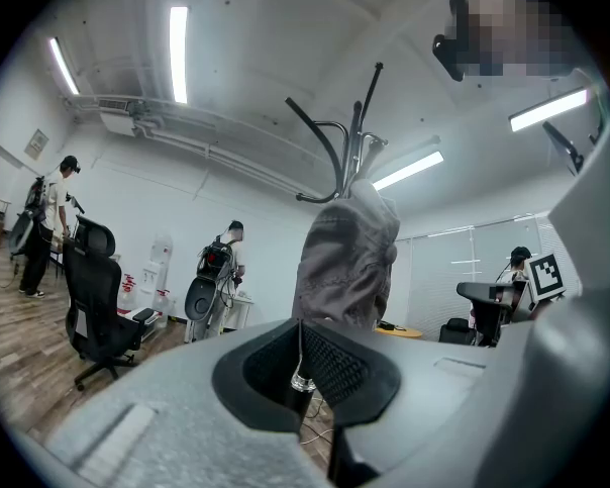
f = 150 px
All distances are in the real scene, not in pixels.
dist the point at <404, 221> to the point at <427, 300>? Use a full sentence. The 3D distance between the point at <404, 221> and the point at <427, 300> comes to 1.72 metres.
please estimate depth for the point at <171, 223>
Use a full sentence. The point at <171, 223> sits 2.08 metres from the camera.
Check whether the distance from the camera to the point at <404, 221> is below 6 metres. yes
